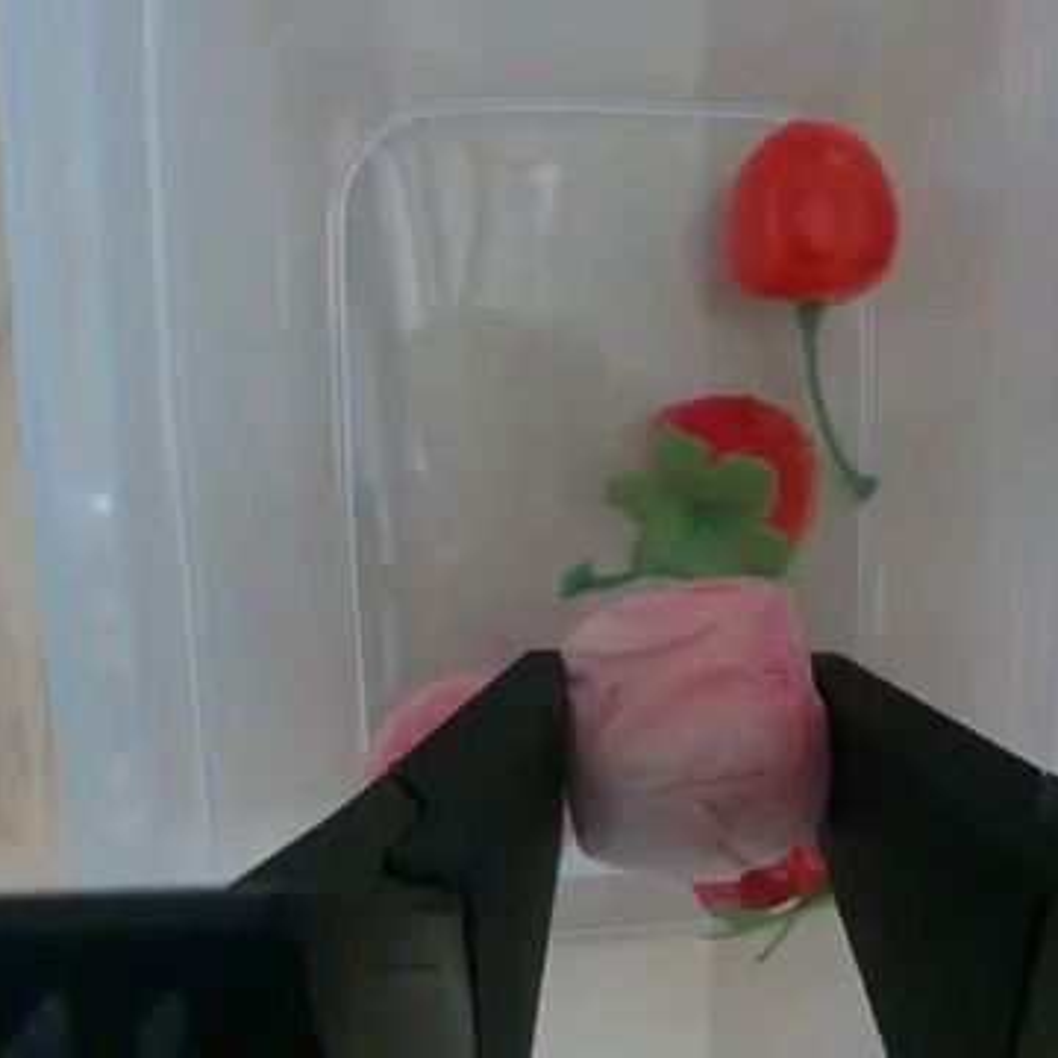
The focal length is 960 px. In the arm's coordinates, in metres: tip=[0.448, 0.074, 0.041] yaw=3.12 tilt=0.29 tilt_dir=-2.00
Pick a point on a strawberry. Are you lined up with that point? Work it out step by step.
Strawberry: pixel (733, 468)
Where the gripper would land: (695, 703)
Offset right in the picture ≈ 0.011 m
Offset up in the picture ≈ 0.026 m
Picture right, in the arm's axes = (cos(yaw), sin(yaw)) = (cos(3.12), sin(3.12)) = (-1.000, 0.022)
Picture up, in the arm's axes = (-sin(yaw), cos(yaw)) = (-0.022, -1.000)
Move = offset right × picture right + offset up × picture up = 0.011 × (-1.000, 0.022) + 0.026 × (-0.022, -1.000) = (-0.012, -0.026) m
New position = tip + move = (0.448, 0.074) + (-0.012, -0.026) = (0.436, 0.048) m
Length of the move = √((-0.012)² + (-0.026)²) = 0.029 m
Lined up (within 0.02 m)? 0.029 ≥ 0.02, so no
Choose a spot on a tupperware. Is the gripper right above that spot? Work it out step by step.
Tupperware: pixel (248, 442)
Where the gripper would land: (695, 703)
Offset right in the picture ≈ -0.059 m
Offset up in the picture ≈ 0.031 m
Picture right, in the arm's axes = (cos(yaw), sin(yaw)) = (cos(3.12), sin(3.12)) = (-1.000, 0.022)
Picture up, in the arm's axes = (-sin(yaw), cos(yaw)) = (-0.022, -1.000)
Move = offset right × picture right + offset up × picture up = -0.059 × (-1.000, 0.022) + 0.031 × (-0.022, -1.000) = (0.058, -0.032) m
New position = tip + move = (0.448, 0.074) + (0.058, -0.032) = (0.506, 0.042) m
Length of the move = √(0.058² + (-0.032)²) = 0.066 m
Lined up (within 0.02 m)? 0.066 ≥ 0.02, so no
